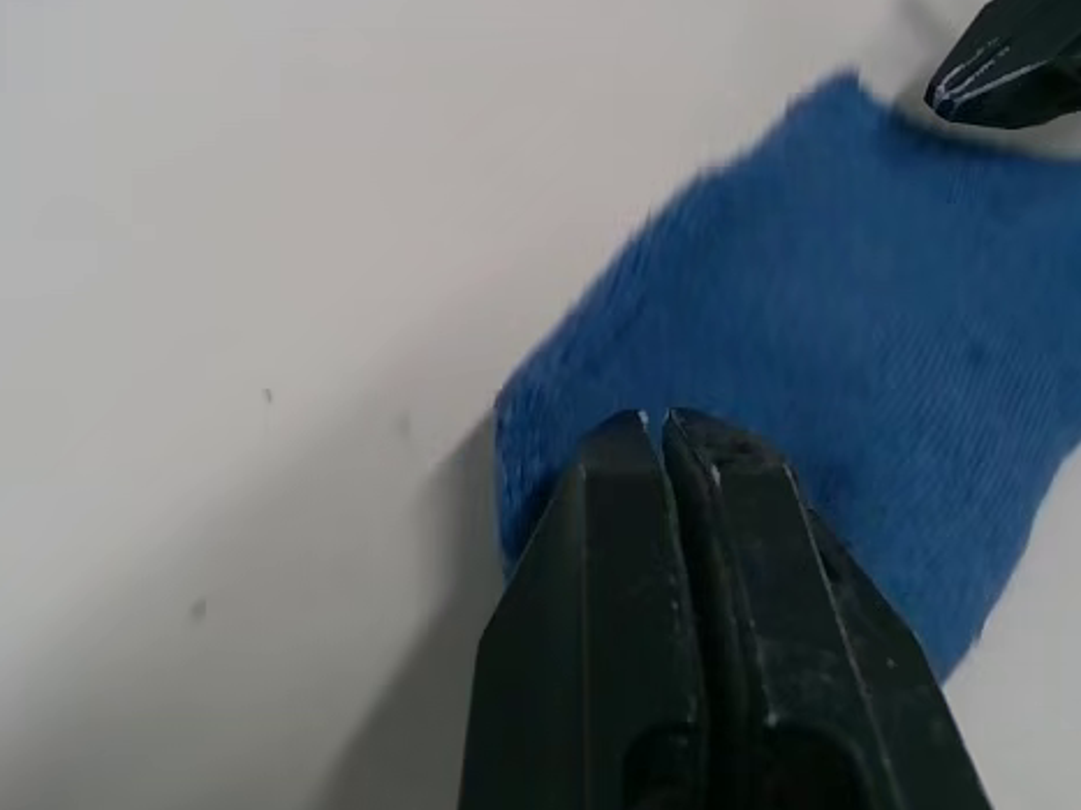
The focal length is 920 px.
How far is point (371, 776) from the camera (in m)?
0.090
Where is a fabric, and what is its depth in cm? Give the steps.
Location: (917, 306)
Endpoints: (633, 241), (1031, 520)
Size in pixels = sqrt((1031 - 633)^2 + (520 - 241)^2) = 486 px
Actual size: about 7.0 cm
Depth = focal length * actual size / size in pixels = 920 * 7.0 / 486 = 13.3 cm
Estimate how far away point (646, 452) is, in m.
0.084
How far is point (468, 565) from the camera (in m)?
0.106
